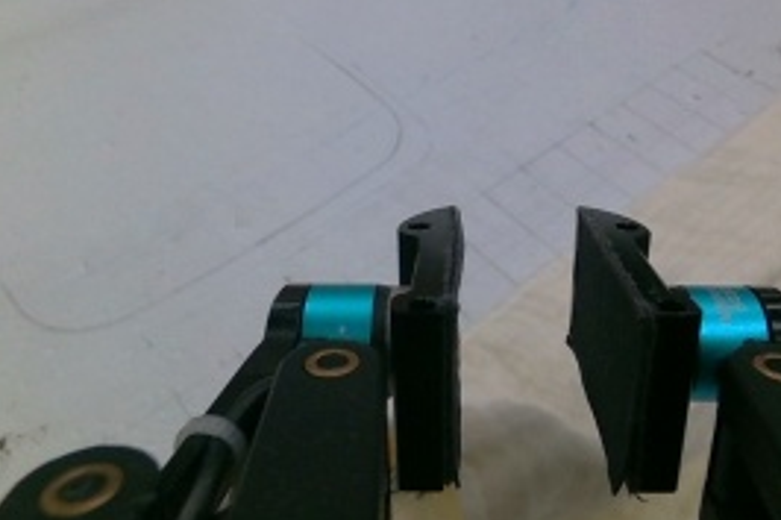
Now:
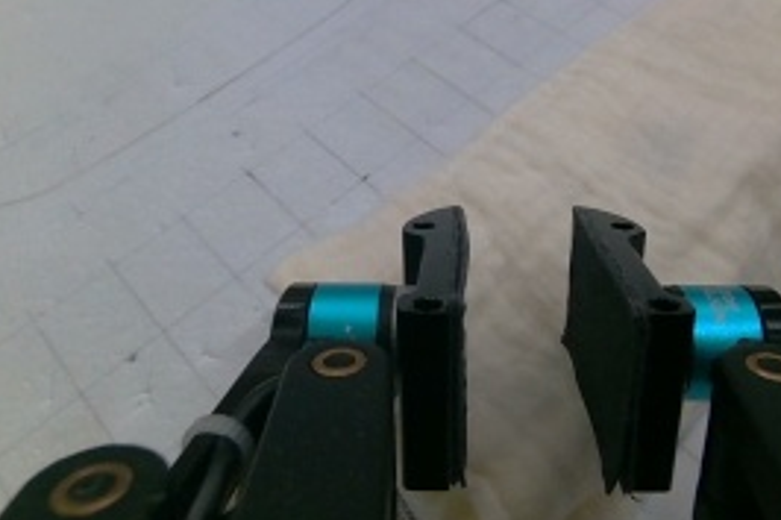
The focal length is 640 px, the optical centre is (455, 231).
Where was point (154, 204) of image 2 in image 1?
[214, 340]
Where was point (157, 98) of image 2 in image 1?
[219, 238]
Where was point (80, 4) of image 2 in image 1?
[155, 141]
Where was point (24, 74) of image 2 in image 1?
[104, 205]
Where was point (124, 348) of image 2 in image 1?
hidden
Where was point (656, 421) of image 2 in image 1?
on the gripper
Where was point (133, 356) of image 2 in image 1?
hidden
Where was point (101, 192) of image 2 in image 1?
[168, 325]
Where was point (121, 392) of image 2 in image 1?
hidden
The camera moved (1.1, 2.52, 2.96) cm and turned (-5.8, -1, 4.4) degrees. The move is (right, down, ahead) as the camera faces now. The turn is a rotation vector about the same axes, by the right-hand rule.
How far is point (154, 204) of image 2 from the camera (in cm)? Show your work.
Match in image 1: (214, 340)
Lens distortion: small
Corrected for the turn = (214, 340) rotated by (5.8, 1, -4.4) degrees = (236, 291)
Parallax in y = 291 - 204 = 87 px
Pixels from centre = 291 - 231 = 60 px
Depth = (focal length * move down - pixels from centre * move ahead) / parallax = (640 * 2.52 - 60 * 2.96) / 87 = (1612.8 - 177.6) / 87 = 1435.2 / 87 = 16.5 cm
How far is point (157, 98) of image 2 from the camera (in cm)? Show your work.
Match in image 1: (219, 238)
Lens distortion: small
Corrected for the turn = (219, 238) rotated by (5.8, 1, -4.4) degrees = (230, 191)
Parallax in y = 191 - 98 = 93 px
Pixels from centre = 191 - 231 = -40 px
Depth = (focal length * move down - pixels from centre * move ahead) / parallax = (640 * 2.52 - (-40) * 2.96) / 93 = (1612.8 - (-118.4)) / 93 = 1731.2 / 93 = 18.6 cm
